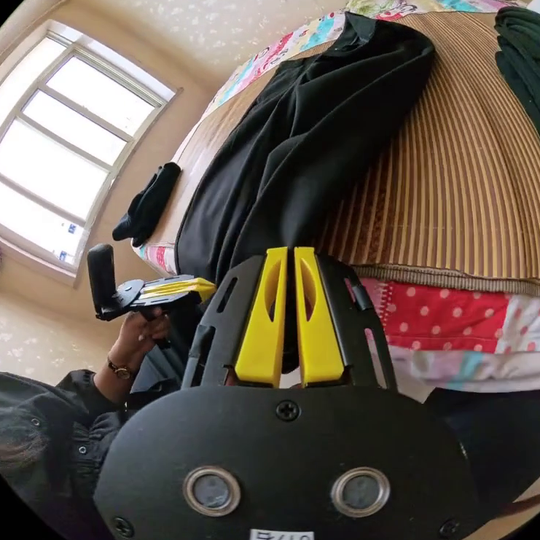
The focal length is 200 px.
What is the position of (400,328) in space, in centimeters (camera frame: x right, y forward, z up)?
(11.0, 14.9, -5.1)

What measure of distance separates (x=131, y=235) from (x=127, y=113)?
1.617 m

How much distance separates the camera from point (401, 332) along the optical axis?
14.8 cm

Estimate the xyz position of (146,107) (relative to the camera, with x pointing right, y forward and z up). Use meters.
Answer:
(-1.259, 1.421, 1.547)

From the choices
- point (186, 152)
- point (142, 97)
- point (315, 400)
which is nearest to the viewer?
point (315, 400)

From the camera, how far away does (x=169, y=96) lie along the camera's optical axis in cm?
138.5

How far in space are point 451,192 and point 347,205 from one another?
11.0cm

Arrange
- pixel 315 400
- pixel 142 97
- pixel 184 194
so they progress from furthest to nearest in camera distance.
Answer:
pixel 142 97 > pixel 184 194 > pixel 315 400

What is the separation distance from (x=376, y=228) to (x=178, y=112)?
2.028 metres

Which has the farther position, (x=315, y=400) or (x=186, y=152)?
(x=186, y=152)

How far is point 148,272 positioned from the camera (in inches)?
60.80

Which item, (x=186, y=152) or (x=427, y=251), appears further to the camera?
(x=186, y=152)

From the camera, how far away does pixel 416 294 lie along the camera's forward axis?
0.140m

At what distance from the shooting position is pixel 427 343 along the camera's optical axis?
134mm

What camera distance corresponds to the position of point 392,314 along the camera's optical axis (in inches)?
6.05

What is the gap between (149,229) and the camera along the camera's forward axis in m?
0.766

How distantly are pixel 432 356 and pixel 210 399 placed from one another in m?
0.181

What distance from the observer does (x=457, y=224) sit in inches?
4.90

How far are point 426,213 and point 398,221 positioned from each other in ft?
0.090

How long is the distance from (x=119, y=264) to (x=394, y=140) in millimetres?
1810

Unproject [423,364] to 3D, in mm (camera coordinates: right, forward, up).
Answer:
(136, 142, -89)

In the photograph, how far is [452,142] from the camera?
0.136 m

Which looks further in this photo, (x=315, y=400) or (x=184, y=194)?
(x=184, y=194)
